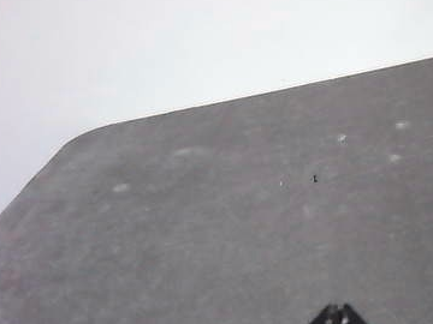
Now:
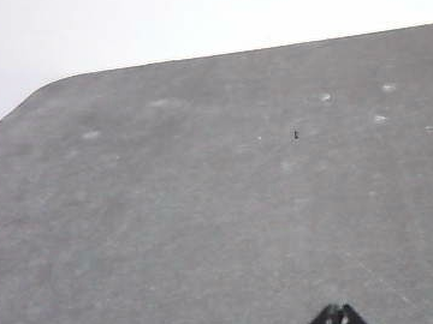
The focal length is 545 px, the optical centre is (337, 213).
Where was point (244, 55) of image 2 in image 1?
[261, 98]
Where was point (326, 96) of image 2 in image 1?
[342, 137]
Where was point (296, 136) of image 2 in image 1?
[315, 179]
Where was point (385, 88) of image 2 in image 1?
[398, 125]
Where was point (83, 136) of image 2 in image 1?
[113, 189]
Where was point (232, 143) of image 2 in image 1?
[255, 190]
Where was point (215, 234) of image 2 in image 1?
[244, 284]
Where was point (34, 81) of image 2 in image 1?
[63, 134]
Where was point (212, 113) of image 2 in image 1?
[234, 159]
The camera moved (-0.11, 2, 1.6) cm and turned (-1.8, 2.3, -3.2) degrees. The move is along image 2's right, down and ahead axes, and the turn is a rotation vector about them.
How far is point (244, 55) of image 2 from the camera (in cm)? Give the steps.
Same point in image 1: (261, 98)
Lens distortion: small
Without the rotation = (261, 98) rotated by (1.8, -2.3, 3.2) degrees = (245, 74)
Shift in y = 74 - 55 = 19 px
Pixels from centre = 74 - 213 = -139 px
Depth = (focal length * move down - pixels from centre * move ahead) / shift = (545 * 2 - (-139) * 1.6) / 19 = (1090 - (-222.4)) / 19 = 1312.4 / 19 = 69.1 cm
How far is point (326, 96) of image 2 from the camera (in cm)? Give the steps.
Same point in image 1: (342, 137)
Lens distortion: small
Without the rotation = (342, 137) rotated by (1.8, -2.3, 3.2) degrees = (325, 119)
Shift in y = 119 - 96 = 23 px
Pixels from centre = 119 - 213 = -94 px
Depth = (focal length * move down - pixels from centre * move ahead) / shift = (545 * 2 - (-94) * 1.6) / 23 = (1090 - (-150.4)) / 23 = 1240.4 / 23 = 53.9 cm
